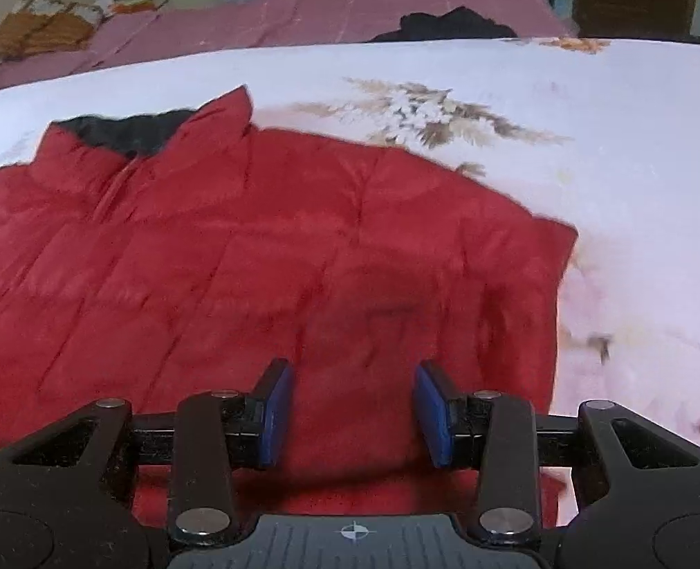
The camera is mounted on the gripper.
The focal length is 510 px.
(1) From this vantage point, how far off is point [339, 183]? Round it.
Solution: 30 cm from the camera.
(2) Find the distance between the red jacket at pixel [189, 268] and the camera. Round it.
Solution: Roughly 26 cm from the viewpoint.
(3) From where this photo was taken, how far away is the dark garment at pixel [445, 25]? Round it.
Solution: Roughly 102 cm.
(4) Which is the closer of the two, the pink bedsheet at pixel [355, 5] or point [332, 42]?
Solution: Point [332, 42] is nearer.
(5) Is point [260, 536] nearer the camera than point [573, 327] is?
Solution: yes
